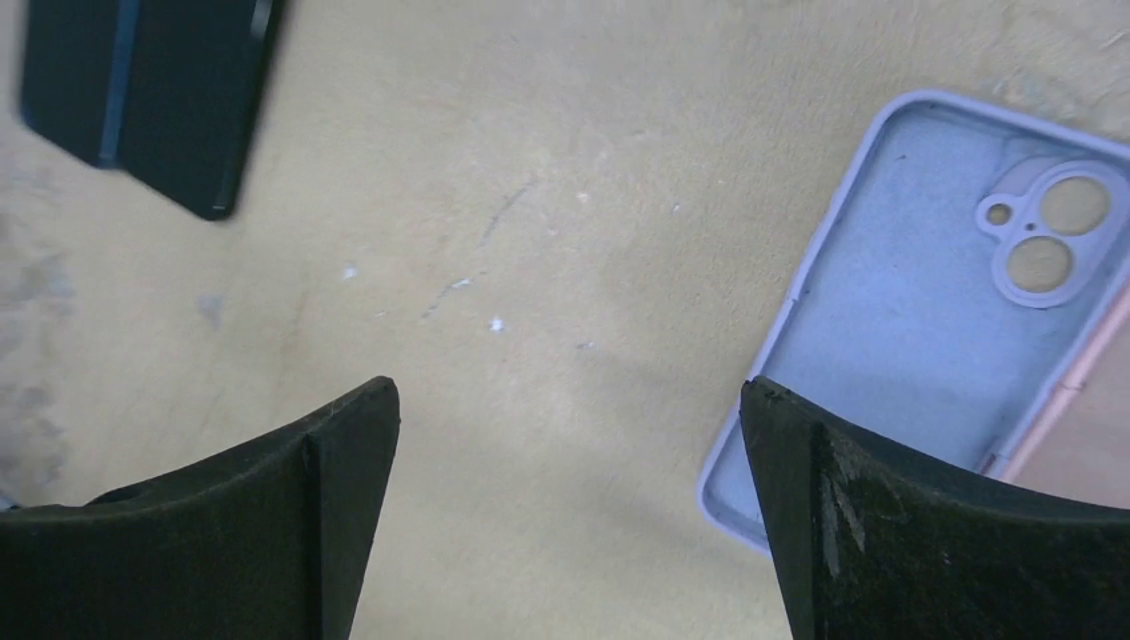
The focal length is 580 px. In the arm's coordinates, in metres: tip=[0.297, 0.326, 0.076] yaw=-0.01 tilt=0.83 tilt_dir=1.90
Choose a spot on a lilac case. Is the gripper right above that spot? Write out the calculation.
Lilac case: at (916, 343)
Spot straight below the gripper: (632, 350)
Error right in the picture ≈ 0.091 m
Error up in the picture ≈ 0.008 m
Picture right, in the arm's axes = (cos(yaw), sin(yaw)) = (cos(-0.01), sin(-0.01)) = (1.000, -0.010)
Picture up, in the arm's axes = (-sin(yaw), cos(yaw)) = (0.010, 1.000)
Move = error right · picture right + error up · picture up = 0.091 · (1.000, -0.010) + 0.008 · (0.010, 1.000) = (0.091, 0.007) m
Target = tip + move = (0.297, 0.326) + (0.091, 0.007) = (0.388, 0.333) m
Length of the move = √(0.091² + 0.007²) = 0.091 m
Lined up (within 0.02 m)? 0.091 ≥ 0.02, so no
